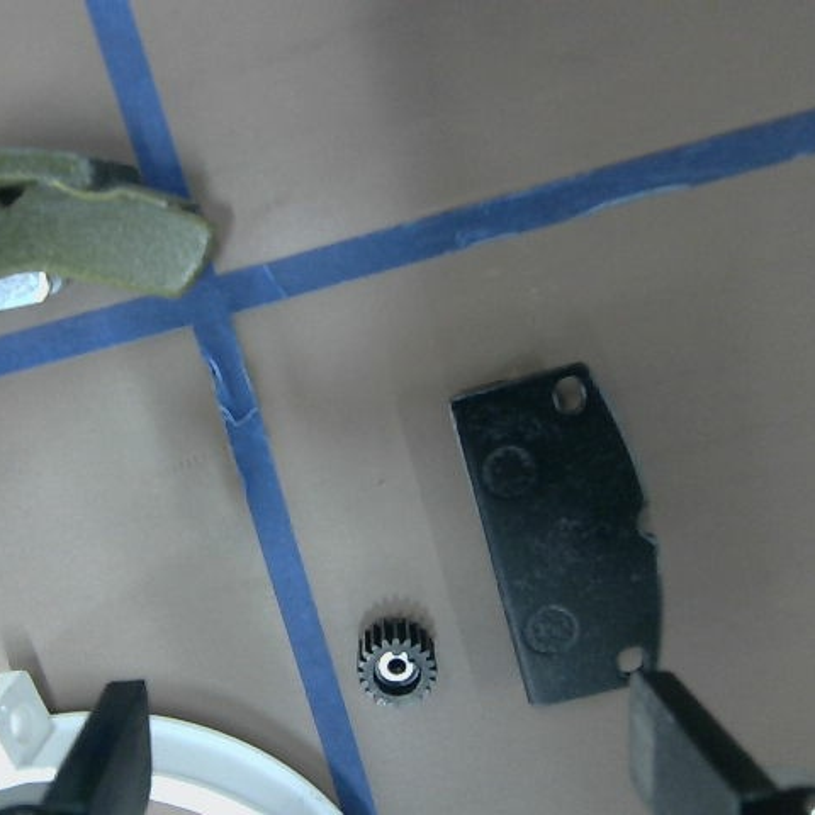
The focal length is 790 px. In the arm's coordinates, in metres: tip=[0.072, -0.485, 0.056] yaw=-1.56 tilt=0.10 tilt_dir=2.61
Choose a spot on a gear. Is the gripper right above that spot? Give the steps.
Gear: pixel (398, 666)
Where the gripper would land: (379, 575)
Gap right in the picture: about 0.005 m
Gap up in the picture: about -0.025 m
Picture right, in the arm's axes = (cos(yaw), sin(yaw)) = (cos(-1.56), sin(-1.56)) = (0.011, -1.000)
Picture up, in the arm's axes = (-sin(yaw), cos(yaw)) = (1.000, 0.011)
Move = gap right * picture right + gap up * picture up = 0.005 * (0.011, -1.000) + (-0.025) * (1.000, 0.011) = (-0.025, -0.005) m
New position = tip + move = (0.072, -0.485) + (-0.025, -0.005) = (0.047, -0.490) m
Length of the move = sqrt((-0.025)^2 + (-0.005)^2) = 0.025 m
Lined up (within 0.02 m)? 0.025 >= 0.02, so no
